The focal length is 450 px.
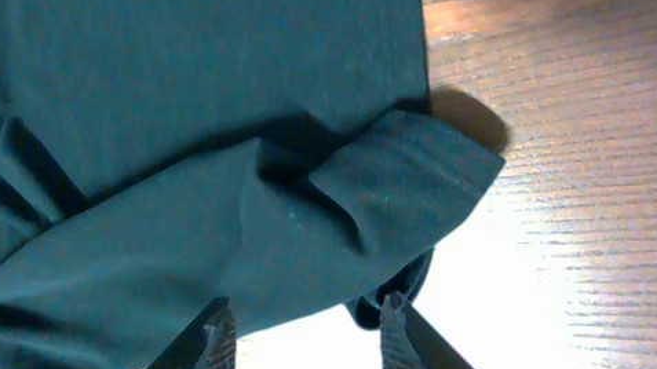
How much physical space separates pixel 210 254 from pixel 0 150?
0.179 meters

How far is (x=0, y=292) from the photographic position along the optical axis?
1.086 ft

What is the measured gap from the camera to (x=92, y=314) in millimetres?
311

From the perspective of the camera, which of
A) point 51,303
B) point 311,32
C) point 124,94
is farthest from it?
point 51,303

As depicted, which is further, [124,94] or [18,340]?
[18,340]

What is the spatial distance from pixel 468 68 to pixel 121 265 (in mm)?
237

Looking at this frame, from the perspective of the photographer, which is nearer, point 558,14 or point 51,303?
point 558,14

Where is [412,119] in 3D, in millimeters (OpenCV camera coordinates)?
(37, -29, 202)

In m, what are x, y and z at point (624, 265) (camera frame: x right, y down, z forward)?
(0.121, 0.033, 0.190)

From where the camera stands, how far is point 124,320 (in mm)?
301

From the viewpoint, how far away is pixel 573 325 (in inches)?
7.96

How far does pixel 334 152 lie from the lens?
0.742 feet

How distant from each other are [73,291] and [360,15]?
270 millimetres

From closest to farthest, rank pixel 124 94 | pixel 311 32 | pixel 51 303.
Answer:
pixel 311 32 < pixel 124 94 < pixel 51 303

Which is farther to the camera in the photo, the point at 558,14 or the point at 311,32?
the point at 311,32

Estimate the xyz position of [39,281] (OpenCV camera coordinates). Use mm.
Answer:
(-207, 70, 310)

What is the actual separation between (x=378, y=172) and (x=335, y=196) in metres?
0.022

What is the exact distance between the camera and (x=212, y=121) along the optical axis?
248 mm

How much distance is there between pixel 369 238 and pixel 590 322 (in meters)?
0.100

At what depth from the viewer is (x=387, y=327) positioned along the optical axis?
0.293ft

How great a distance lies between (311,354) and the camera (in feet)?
0.839

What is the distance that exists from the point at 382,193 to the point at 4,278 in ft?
0.983

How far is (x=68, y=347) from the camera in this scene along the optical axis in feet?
1.057
